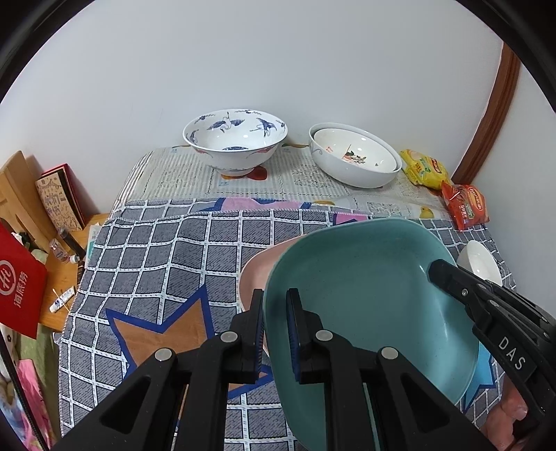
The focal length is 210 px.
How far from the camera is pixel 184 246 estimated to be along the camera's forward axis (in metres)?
0.248

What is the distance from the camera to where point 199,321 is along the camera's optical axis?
202 millimetres

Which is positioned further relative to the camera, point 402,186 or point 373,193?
point 402,186

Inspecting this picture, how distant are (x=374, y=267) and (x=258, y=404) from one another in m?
0.168

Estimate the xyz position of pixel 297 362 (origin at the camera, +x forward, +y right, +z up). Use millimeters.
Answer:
(71, 9, -45)

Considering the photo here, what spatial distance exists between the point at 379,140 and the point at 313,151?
18.9cm

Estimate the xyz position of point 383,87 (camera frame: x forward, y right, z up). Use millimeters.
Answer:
(348, 252, 355)

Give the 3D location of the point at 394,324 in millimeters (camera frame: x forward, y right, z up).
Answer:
(128, 86, -60)

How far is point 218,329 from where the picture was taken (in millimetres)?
202

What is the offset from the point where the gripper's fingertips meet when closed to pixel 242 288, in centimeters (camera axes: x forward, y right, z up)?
(7.5, -3.2, -1.2)

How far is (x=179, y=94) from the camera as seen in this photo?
33.1 centimetres

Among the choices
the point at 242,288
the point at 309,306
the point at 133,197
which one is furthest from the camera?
the point at 133,197

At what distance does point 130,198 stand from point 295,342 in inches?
14.43

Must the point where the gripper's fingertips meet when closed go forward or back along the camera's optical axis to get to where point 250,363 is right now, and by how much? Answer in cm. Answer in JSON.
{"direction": "back", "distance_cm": 6.2}

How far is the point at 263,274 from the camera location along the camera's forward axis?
0.235 meters

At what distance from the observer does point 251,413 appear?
15.8cm

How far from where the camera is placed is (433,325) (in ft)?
0.395

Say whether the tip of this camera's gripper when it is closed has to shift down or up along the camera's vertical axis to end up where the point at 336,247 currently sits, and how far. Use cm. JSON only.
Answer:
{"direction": "up", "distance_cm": 3.1}

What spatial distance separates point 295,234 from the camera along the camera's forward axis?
292mm

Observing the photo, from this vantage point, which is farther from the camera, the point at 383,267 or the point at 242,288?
the point at 242,288

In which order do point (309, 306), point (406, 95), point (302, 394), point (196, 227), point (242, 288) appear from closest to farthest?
point (302, 394) < point (309, 306) < point (242, 288) < point (196, 227) < point (406, 95)

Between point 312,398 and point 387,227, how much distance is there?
122mm

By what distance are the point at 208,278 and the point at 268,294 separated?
0.486ft

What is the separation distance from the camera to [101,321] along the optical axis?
6.59 inches

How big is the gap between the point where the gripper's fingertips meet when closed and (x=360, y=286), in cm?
6.0

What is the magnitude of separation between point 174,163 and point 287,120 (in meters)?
0.257

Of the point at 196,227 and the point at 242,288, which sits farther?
the point at 196,227
